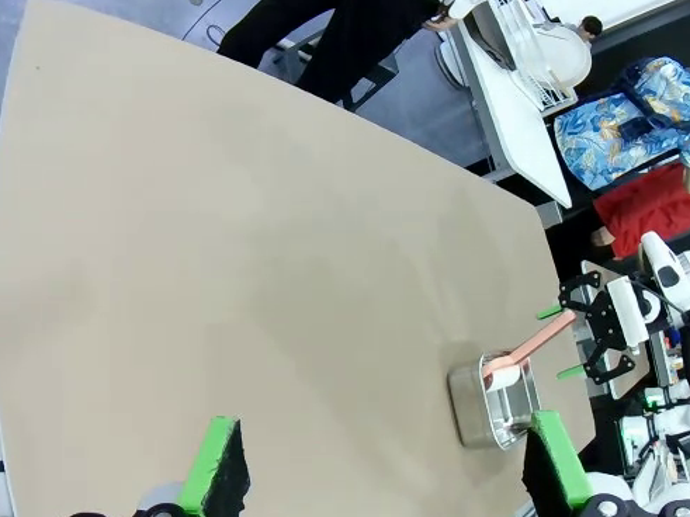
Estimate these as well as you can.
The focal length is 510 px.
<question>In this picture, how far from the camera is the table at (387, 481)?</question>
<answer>0.491 metres</answer>
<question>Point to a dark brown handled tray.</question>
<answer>I don't see any dark brown handled tray in this image.</answer>
